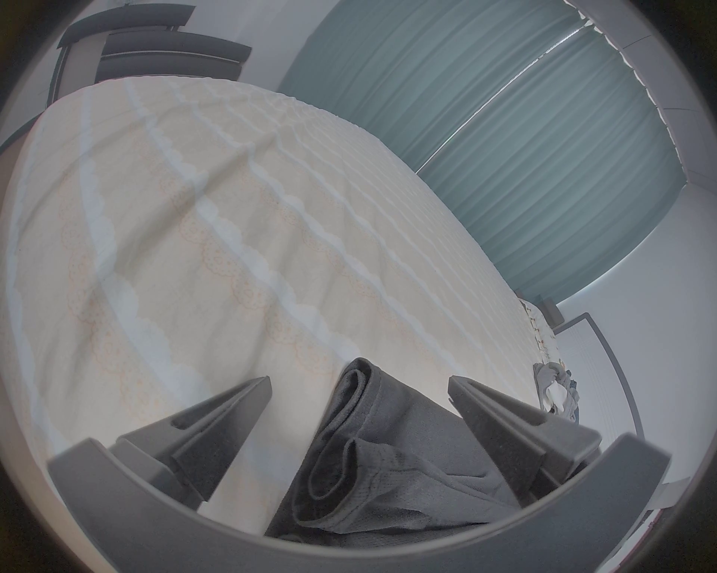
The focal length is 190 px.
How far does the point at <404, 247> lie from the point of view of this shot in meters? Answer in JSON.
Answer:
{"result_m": 0.275}
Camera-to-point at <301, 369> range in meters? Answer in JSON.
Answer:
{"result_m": 0.102}
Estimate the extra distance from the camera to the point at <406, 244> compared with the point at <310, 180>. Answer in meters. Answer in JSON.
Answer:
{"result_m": 0.070}
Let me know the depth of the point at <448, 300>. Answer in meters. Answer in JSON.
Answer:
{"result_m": 0.277}
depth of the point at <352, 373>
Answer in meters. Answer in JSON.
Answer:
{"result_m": 0.111}
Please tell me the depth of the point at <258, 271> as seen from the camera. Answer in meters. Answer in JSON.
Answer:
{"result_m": 0.118}
